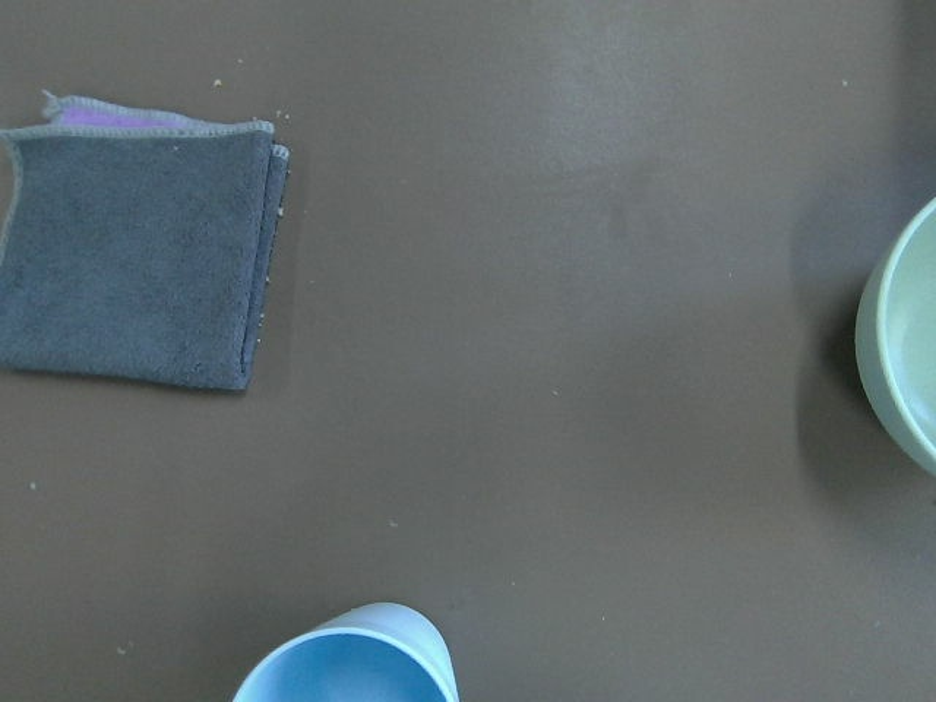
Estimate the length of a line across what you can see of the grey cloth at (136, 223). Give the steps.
Real size ~ 11.8 cm
Endpoints: (121, 375), (146, 126)
Apparent size = sqrt((146 - 121)**2 + (375 - 126)**2) = 250 px
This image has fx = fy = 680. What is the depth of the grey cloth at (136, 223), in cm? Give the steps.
Distance from the camera = focal length * real size / apparent size = 680 * 11.8 / 250 = 32.1 cm
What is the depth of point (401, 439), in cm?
30.3
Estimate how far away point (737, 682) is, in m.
0.282
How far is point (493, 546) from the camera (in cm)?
29.4
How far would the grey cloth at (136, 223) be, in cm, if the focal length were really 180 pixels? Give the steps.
Distance from the camera = focal length * real size / apparent size = 180 * 11.8 / 250 = 8.5 cm
